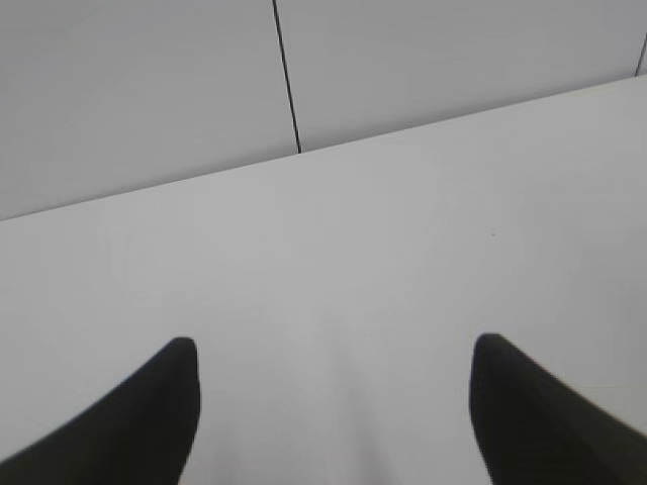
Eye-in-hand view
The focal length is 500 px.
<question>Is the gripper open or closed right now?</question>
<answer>It's open.</answer>
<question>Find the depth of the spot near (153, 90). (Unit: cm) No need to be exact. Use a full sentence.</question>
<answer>The scene depth at the spot near (153, 90) is 45 cm.</answer>
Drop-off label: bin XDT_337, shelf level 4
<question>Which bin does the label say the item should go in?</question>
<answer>The item should go in bin XDT_337.</answer>
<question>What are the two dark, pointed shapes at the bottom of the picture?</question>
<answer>The gripper's fingers.</answer>
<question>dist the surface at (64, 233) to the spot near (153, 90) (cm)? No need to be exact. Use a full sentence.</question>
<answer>Measured in 3D, the distance from the surface at (64, 233) to the spot near (153, 90) is 15 cm.</answer>
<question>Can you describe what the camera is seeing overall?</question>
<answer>The view is mostly a plain, pale grey surface with a slanted edge running across the upper part. Beyond that edge is another grey area split by thin dark lines. Two dark gripper fingers poke in from the lower corners, and nothing is between them.</answer>
